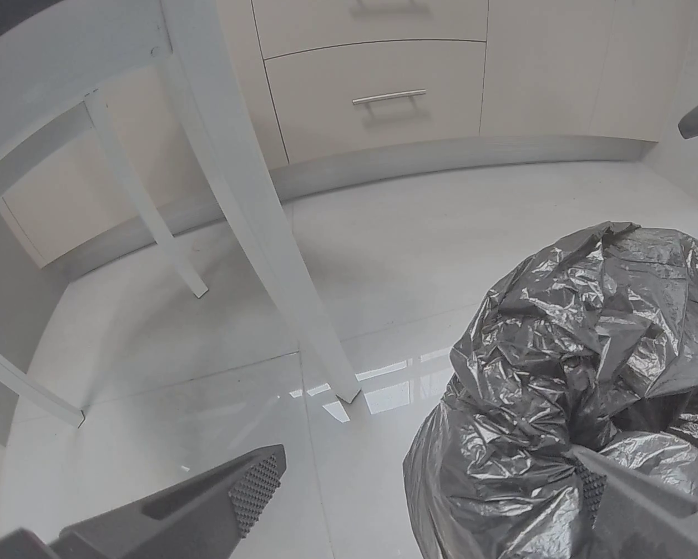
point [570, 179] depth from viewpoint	65 cm.
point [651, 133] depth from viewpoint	59 cm.
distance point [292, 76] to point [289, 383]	55 cm.
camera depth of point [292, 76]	51 cm.
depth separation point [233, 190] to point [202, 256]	50 cm.
